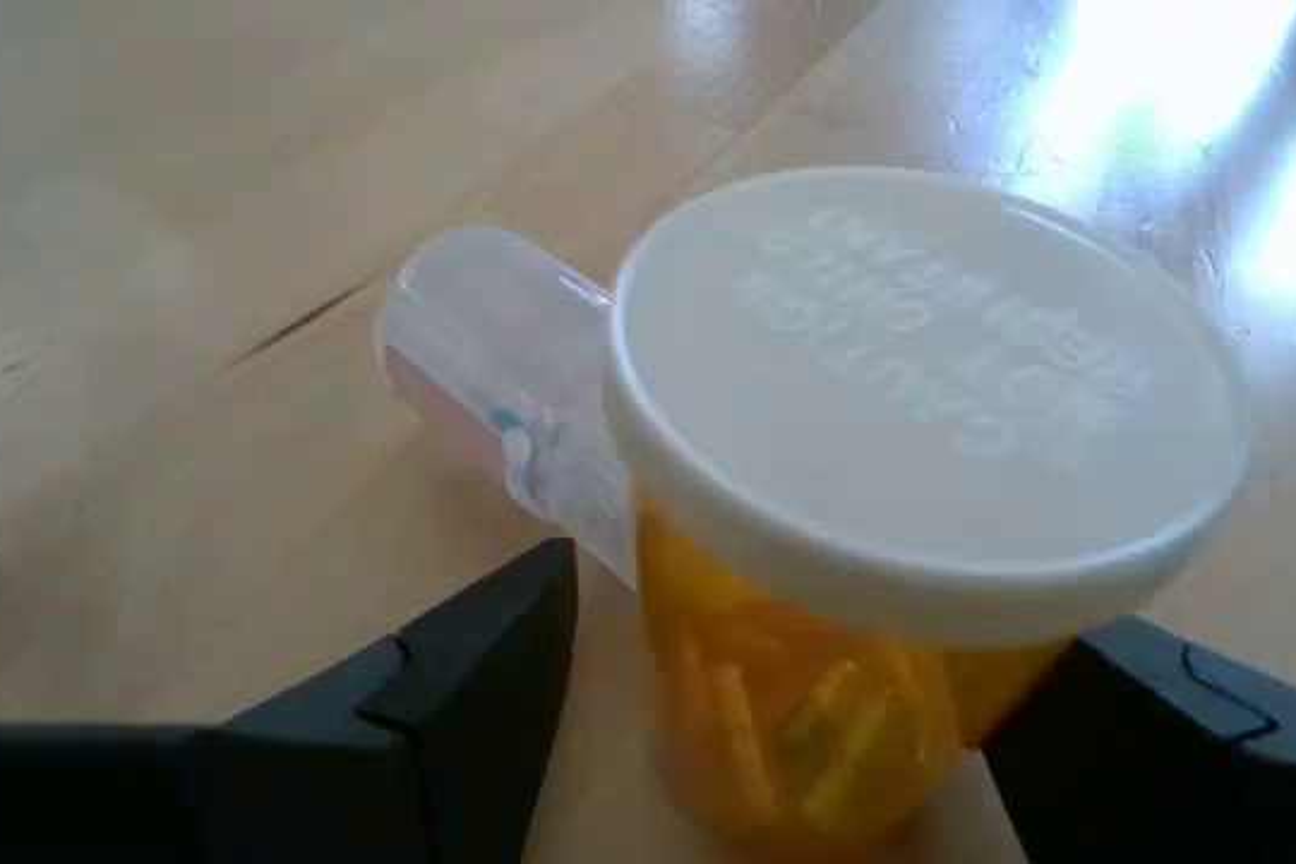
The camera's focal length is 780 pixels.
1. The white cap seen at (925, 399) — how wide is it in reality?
approximately 4.8 centimetres
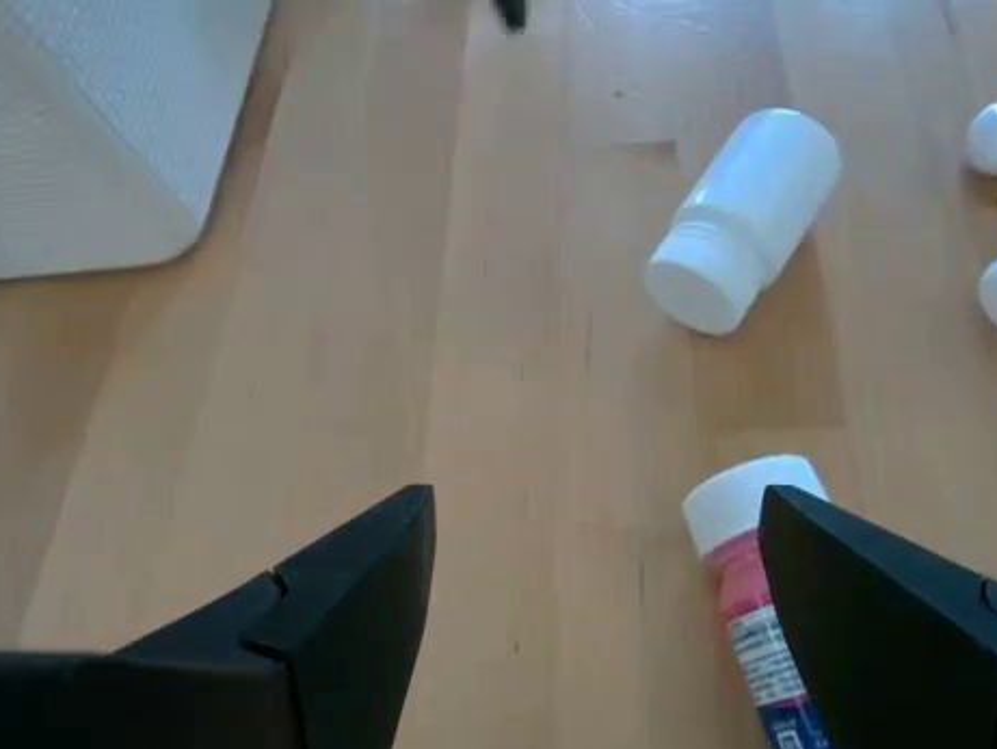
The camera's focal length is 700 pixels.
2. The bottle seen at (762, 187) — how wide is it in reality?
approximately 4.0 centimetres
